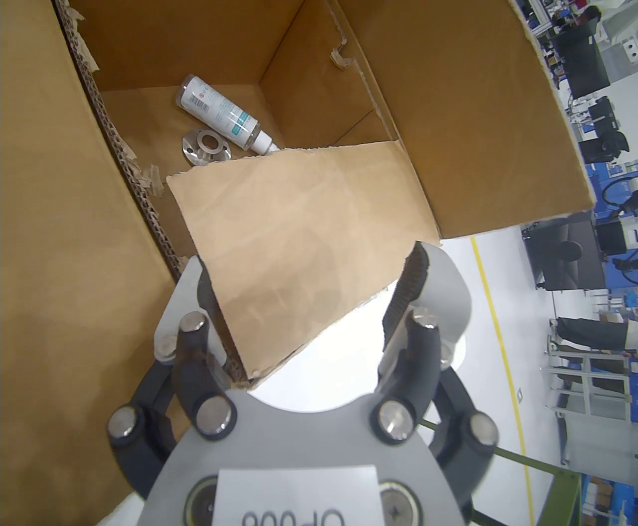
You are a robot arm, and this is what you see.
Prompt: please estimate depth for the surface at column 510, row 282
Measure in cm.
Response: 247.3 centimetres

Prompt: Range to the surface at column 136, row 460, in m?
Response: 0.061 metres

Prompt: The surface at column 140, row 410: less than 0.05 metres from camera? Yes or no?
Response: no

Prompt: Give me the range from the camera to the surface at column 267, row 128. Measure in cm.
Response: 33.1 centimetres

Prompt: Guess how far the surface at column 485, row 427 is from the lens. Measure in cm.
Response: 6.2 centimetres

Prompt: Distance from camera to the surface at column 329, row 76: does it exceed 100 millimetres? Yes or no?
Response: yes

